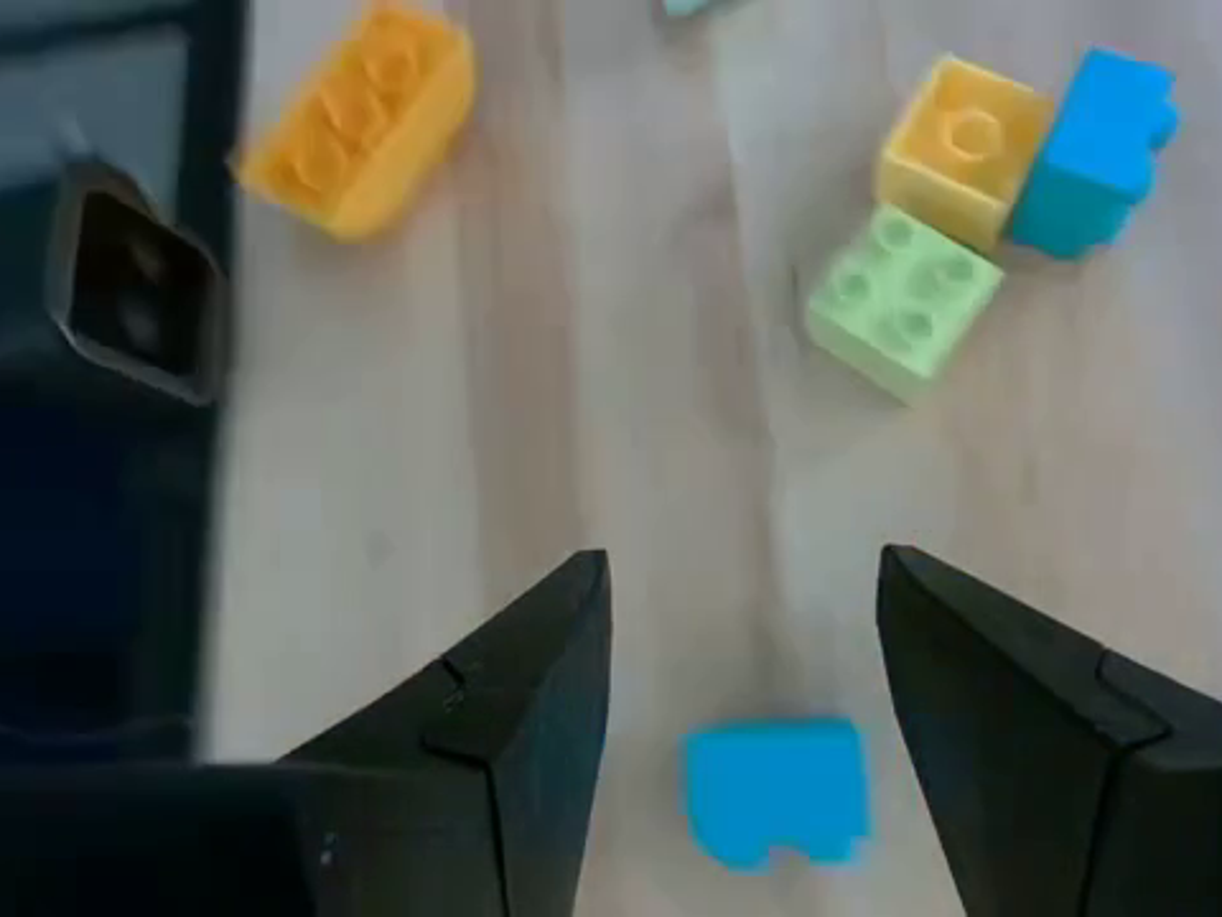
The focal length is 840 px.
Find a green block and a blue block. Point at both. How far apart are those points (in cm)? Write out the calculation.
Green block: at (899, 301), depth ≈ 18.3 cm
Blue block: at (1113, 123), depth ≈ 17.6 cm
Difference in the image plane ≈ 5.8 cm
Depth difference = 18.3 - 17.6 = 0.7 cm
Straight-line distance = sqrt(difference in the image plane^2 + depth difference^2) = sqrt(5.8^2 + 0.7^2) = 5.8 cm
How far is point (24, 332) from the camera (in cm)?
16.7
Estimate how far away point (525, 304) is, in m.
0.216
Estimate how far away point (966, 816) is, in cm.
8.2
